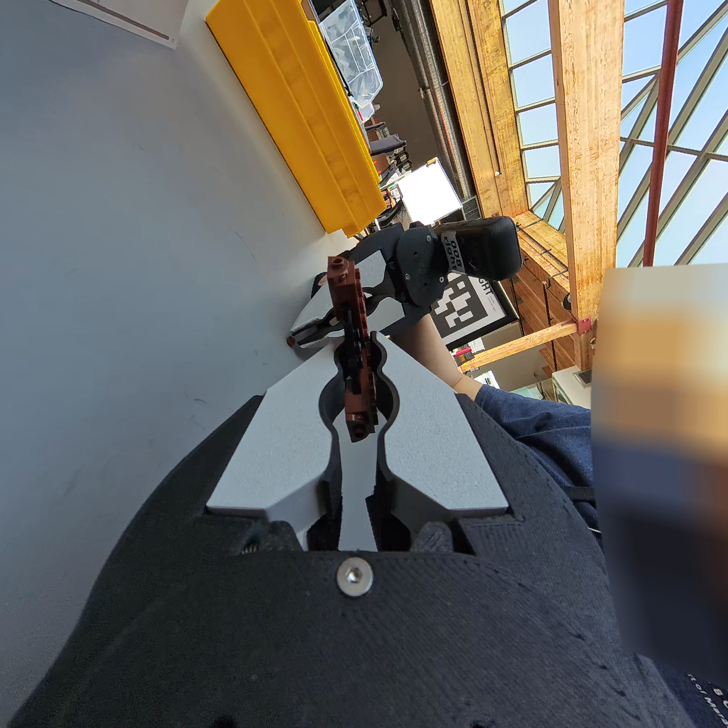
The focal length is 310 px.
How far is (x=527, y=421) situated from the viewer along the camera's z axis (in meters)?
0.437

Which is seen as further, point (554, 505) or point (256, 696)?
point (554, 505)

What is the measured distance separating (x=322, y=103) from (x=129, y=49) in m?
0.238

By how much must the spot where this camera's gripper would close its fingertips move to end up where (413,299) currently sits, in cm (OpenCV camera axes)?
(4.7, -4.6, 13.2)

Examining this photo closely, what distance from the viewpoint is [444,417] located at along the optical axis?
8.7 cm

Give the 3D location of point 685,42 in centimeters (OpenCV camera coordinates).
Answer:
(466.0, -466.0, 442.9)

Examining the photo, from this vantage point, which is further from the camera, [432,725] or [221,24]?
[221,24]

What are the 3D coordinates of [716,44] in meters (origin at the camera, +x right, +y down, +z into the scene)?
(4.832, -4.390, 4.192)

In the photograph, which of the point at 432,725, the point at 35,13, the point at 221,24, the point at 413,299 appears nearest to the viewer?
the point at 432,725

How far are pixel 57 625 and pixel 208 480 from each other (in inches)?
2.61

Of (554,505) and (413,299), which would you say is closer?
(554,505)

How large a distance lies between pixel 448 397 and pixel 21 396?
0.428 feet

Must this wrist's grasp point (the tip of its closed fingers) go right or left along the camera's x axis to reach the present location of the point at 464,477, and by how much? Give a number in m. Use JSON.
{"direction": "right", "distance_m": 0.024}

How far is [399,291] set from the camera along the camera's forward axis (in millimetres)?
290

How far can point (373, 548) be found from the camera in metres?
0.259

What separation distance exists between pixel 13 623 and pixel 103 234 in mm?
140

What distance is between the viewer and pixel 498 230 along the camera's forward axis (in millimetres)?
214

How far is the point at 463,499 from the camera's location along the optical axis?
0.215ft

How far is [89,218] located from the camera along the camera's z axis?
0.439 feet

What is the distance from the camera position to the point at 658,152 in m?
3.632

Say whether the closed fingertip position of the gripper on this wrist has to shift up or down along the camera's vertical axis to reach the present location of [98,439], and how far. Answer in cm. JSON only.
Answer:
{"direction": "down", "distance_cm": 4.1}

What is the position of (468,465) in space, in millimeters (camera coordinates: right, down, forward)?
(25, 24, 73)

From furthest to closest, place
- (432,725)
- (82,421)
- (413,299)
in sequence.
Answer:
(413,299) → (82,421) → (432,725)

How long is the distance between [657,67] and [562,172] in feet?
7.714

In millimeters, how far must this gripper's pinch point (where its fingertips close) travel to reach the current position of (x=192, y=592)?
119

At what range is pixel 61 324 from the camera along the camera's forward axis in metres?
0.110

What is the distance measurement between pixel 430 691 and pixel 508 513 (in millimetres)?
34
